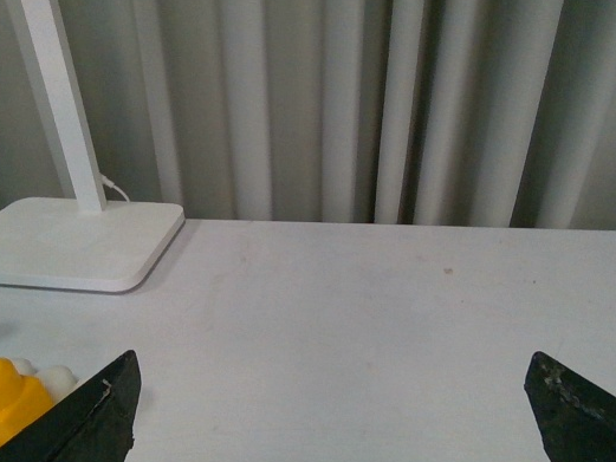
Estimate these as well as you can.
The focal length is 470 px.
Camera-to-spot at pixel column 365, row 318 range? Reply in plain English.
Approximately 15.2 inches.

Camera-to-spot at pixel column 351, row 338 range? Reply in plain English.
Approximately 14.3 inches.

Camera-to-spot at pixel column 517, row 208 range? Reply in plain English.
Approximately 22.8 inches.

